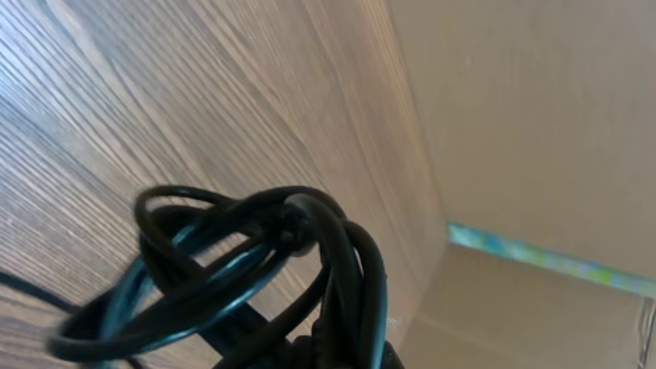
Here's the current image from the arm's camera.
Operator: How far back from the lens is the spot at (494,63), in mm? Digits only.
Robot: 646
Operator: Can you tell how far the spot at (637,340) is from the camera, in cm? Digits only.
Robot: 82.0
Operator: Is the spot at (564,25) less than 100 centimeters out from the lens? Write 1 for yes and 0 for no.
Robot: 1
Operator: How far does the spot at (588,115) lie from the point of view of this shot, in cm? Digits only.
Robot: 63.3
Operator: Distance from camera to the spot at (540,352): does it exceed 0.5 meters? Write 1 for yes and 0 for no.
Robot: 1
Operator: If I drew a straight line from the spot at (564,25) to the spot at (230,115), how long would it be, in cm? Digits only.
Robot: 41.9
